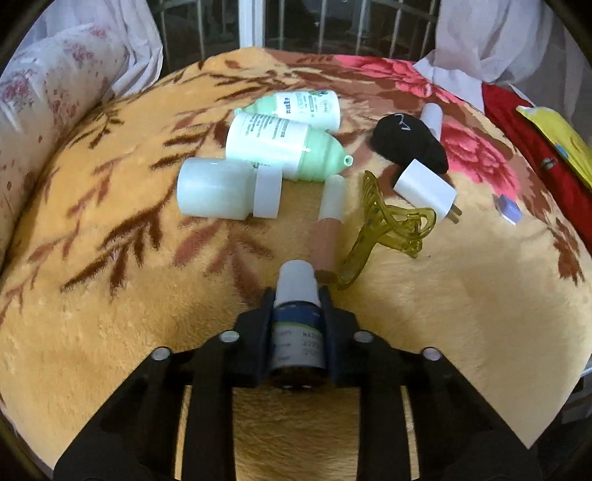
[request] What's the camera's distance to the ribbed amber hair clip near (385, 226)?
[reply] Roughly 13.6cm.
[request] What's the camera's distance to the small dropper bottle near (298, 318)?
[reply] Roughly 9.0cm.
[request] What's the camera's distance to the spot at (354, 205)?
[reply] Roughly 17.2cm.
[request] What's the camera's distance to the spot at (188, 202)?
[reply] Roughly 13.5cm.
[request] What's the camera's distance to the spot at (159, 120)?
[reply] Roughly 23.4cm.
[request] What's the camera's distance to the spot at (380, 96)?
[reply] Roughly 30.8cm.
